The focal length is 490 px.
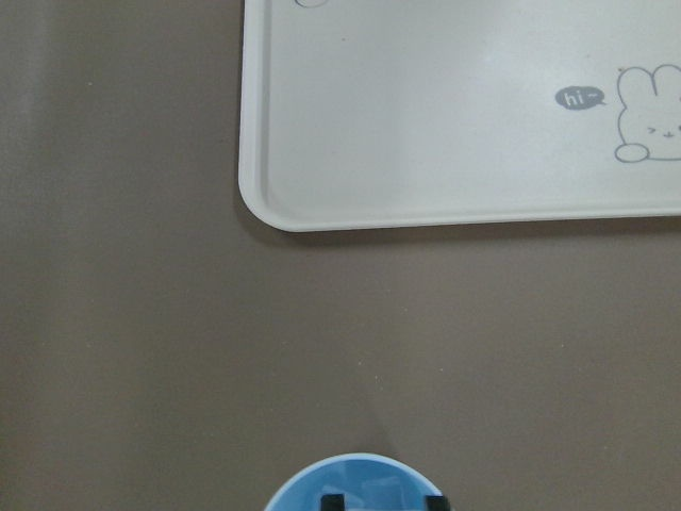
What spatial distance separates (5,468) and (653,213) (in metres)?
0.377

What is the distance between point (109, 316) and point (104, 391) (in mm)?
41

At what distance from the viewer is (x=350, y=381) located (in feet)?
0.863

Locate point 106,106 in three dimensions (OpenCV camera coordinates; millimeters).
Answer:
(-152, -95, 319)

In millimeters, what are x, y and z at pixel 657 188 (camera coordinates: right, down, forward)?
(178, -37, 277)

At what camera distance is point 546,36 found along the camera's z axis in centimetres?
30.8

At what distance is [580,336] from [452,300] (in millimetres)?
69

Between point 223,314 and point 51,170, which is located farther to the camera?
point 51,170

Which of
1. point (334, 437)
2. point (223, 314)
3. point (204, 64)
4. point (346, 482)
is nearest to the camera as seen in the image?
point (346, 482)

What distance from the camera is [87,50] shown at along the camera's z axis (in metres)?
0.331

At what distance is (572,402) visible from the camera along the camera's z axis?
0.253 m

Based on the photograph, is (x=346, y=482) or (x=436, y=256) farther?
(x=436, y=256)

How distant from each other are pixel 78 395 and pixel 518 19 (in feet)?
1.136

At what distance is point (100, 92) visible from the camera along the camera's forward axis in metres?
0.322

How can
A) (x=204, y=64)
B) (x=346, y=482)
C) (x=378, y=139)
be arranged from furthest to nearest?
(x=204, y=64) > (x=378, y=139) > (x=346, y=482)

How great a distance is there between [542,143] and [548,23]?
8.4 cm

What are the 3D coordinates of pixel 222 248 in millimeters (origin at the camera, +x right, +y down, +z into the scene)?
(-69, -3, 288)

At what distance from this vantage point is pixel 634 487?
9.46 inches

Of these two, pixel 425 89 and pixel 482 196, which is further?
pixel 425 89

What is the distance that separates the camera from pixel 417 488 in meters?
0.174

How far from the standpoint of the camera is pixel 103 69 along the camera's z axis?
12.84 inches

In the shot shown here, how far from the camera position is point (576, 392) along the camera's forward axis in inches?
9.99

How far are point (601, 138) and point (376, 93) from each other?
136 mm
